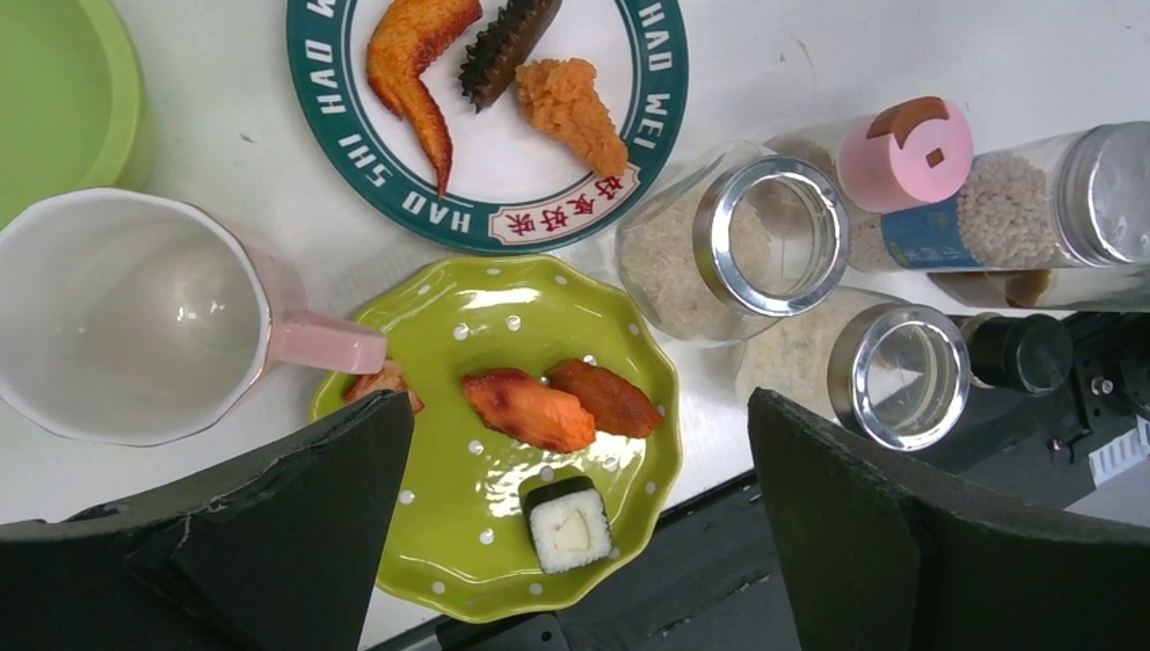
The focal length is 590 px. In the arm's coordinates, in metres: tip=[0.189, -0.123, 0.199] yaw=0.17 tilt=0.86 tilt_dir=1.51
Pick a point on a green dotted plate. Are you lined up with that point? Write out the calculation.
Green dotted plate: pixel (488, 312)
Where the gripper would land if lowered vertically: (497, 351)
Gap right in the picture ~ -0.005 m
Gap up in the picture ~ 0.021 m
Picture right, in the arm's axes = (cos(yaw), sin(yaw)) = (cos(0.17), sin(0.17)) = (0.986, 0.169)
Picture up, in the arm's axes = (-sin(yaw), cos(yaw)) = (-0.169, 0.986)
Move = gap right * picture right + gap up * picture up = -0.005 * (0.986, 0.169) + 0.021 * (-0.169, 0.986) = (-0.008, 0.020) m
New position = tip + move = (0.189, -0.123) + (-0.008, 0.020) = (0.181, -0.103) m
Length of the move = sqrt((-0.008)**2 + 0.020**2) = 0.022 m
Lined up (within 0.02 m)? 0.022 >= 0.02, so no
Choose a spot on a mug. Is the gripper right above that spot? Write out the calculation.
Mug: pixel (157, 312)
Where the gripper would land if lowered vertically: (497, 351)
Gap right in the picture ~ -0.157 m
Gap up in the picture ~ 0.021 m
Picture right, in the arm's axes = (cos(yaw), sin(yaw)) = (cos(0.17), sin(0.17)) = (0.986, 0.169)
Picture up, in the arm's axes = (-sin(yaw), cos(yaw)) = (-0.169, 0.986)
Move = gap right * picture right + gap up * picture up = -0.157 * (0.986, 0.169) + 0.021 * (-0.169, 0.986) = (-0.158, -0.006) m
New position = tip + move = (0.189, -0.123) + (-0.158, -0.006) = (0.031, -0.129) m
Length of the move = sqrt((-0.158)**2 + (-0.006)**2) = 0.158 m
Lined up (within 0.02 m)? 0.158 >= 0.02, so no
